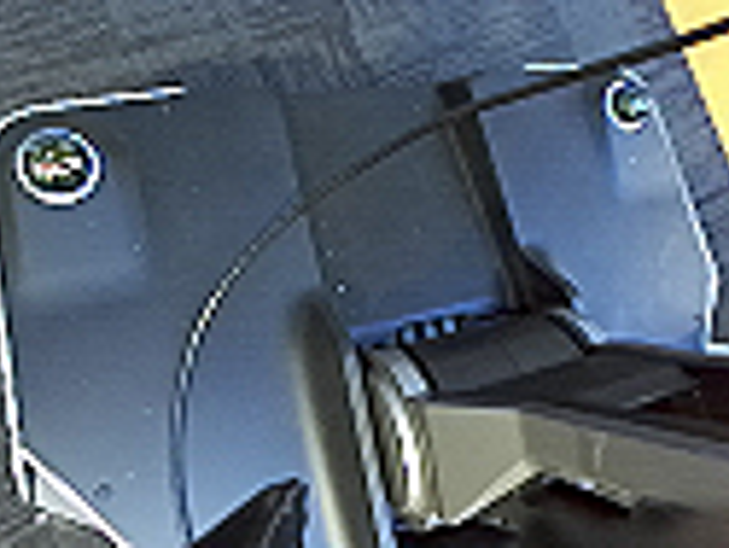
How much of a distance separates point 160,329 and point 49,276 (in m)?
0.083

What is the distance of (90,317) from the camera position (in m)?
0.365

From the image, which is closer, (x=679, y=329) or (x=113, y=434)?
(x=113, y=434)

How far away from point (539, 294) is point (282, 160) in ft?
0.828

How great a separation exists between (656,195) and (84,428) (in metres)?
0.557

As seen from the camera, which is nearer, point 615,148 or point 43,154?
point 43,154

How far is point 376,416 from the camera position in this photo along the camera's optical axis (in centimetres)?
35.9

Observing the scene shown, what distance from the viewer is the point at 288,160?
0.433m

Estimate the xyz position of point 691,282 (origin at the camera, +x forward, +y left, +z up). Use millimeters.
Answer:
(528, -332, -9)

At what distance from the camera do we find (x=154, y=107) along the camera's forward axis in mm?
411

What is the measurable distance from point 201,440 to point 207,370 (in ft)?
0.159

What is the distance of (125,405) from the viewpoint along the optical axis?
1.170 feet

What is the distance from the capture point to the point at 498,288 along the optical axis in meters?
0.479

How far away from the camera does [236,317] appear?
38.6 cm

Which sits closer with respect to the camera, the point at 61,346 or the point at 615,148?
the point at 61,346

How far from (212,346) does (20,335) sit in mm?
126

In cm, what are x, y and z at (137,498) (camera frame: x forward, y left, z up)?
(34.2, 15.1, -14.9)

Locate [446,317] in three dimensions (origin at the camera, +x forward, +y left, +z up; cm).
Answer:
(46.2, -7.2, -3.9)

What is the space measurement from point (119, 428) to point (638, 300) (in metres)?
0.466

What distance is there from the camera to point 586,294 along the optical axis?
0.488 m

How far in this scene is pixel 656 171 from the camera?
1.787 feet
